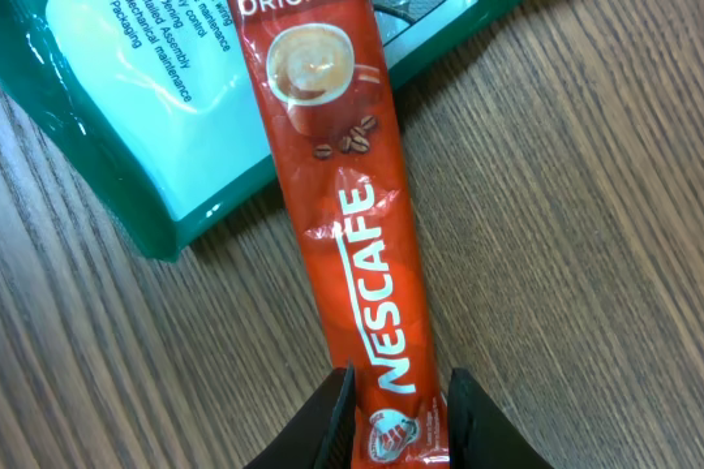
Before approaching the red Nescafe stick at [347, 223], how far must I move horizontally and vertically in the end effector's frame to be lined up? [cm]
left 1.1 cm, then up 3.6 cm
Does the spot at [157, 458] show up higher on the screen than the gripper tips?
no
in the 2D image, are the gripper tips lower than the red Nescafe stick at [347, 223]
yes
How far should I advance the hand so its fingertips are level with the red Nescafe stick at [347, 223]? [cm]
0.9 cm
